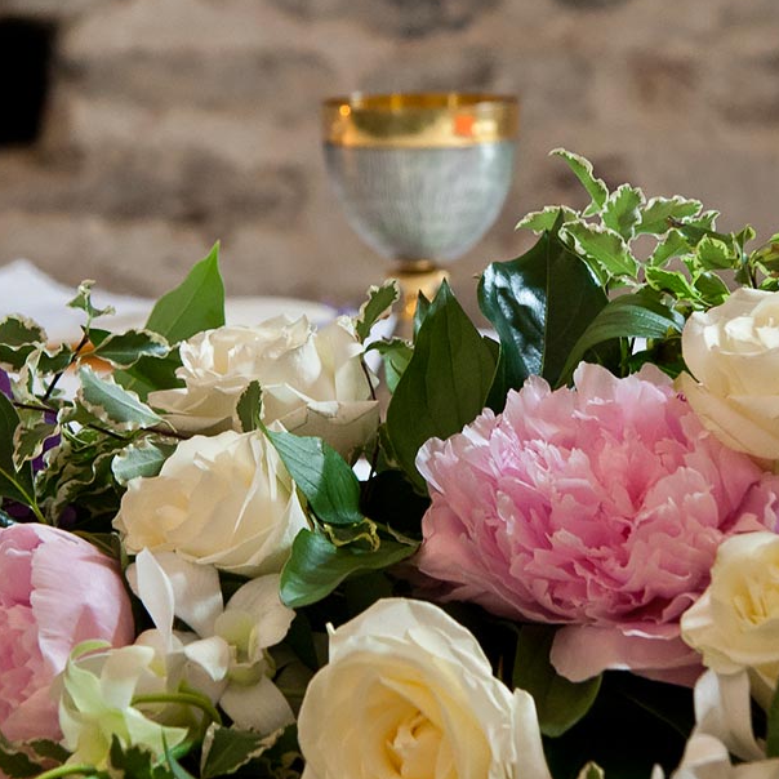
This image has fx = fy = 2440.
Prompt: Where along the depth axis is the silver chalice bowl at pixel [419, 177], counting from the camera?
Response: approximately 141.7cm

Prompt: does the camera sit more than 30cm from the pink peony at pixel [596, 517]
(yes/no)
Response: yes

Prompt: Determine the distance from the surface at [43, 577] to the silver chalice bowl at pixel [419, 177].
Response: approximately 70.0cm

